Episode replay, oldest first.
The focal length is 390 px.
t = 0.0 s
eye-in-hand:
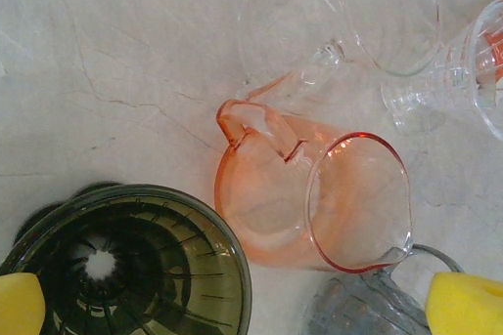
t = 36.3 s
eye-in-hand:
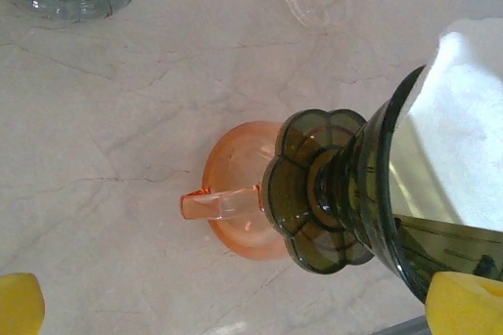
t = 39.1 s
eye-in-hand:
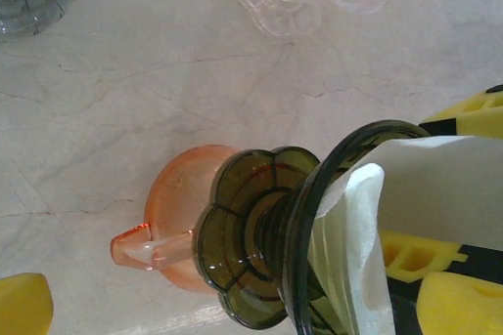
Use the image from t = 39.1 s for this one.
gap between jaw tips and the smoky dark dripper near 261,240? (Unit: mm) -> 95
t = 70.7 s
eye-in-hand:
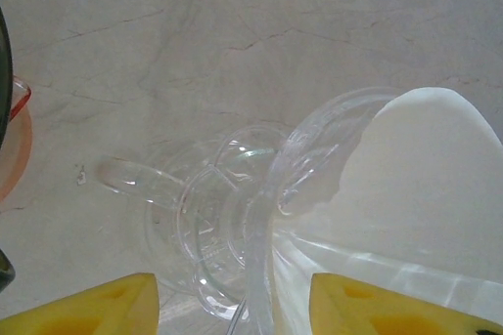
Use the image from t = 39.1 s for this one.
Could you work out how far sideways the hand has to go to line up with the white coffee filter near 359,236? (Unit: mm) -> right 34
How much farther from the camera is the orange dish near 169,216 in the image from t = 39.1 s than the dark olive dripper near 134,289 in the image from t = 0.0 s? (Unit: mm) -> 50
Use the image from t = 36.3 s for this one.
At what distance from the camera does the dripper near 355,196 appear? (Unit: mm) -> 163
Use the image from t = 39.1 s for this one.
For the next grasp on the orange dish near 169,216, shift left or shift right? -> left
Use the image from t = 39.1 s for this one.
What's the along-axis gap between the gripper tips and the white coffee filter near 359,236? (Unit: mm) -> 16
